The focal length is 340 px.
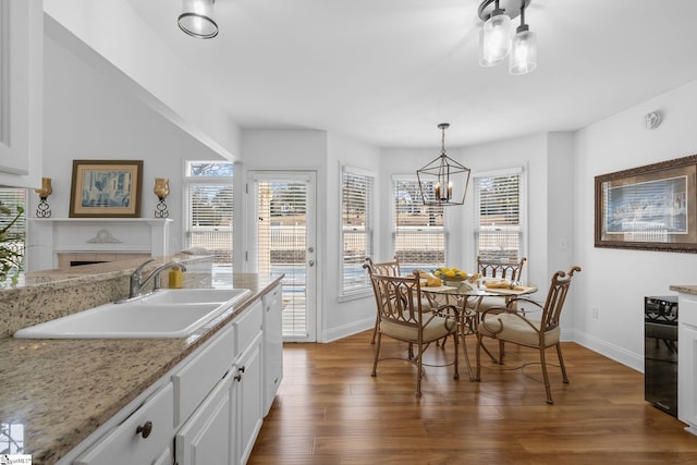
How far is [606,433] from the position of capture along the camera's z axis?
7.38 feet

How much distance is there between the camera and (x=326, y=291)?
13.6ft

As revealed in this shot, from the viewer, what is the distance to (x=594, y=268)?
3.85 metres

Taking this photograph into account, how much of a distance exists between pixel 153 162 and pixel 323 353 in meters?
3.63

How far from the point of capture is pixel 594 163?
3836 mm

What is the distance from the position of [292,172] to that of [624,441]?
3.73m

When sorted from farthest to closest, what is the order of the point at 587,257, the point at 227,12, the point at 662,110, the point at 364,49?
the point at 587,257 > the point at 662,110 > the point at 364,49 > the point at 227,12

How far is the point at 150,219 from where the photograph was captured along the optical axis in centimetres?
472

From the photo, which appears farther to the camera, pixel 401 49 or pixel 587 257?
pixel 587 257

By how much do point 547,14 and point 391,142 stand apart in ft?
9.15

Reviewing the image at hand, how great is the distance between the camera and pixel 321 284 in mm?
4148

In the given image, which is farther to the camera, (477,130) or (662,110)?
(477,130)

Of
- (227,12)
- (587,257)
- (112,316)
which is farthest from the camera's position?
(587,257)

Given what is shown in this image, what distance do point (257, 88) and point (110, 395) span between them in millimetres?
2729

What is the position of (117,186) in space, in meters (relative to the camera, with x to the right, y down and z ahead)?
(-3.29, -0.65, 4.89)

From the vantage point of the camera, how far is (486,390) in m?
2.84

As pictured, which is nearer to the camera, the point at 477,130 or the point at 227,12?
the point at 227,12

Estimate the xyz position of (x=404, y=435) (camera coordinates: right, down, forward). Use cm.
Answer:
(36, 131, 223)

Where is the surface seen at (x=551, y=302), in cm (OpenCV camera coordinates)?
(163, 56, 277)

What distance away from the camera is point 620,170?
11.5ft

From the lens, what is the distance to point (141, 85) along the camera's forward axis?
197 centimetres

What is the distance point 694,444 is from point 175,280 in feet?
11.1

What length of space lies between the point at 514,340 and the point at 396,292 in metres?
1.05
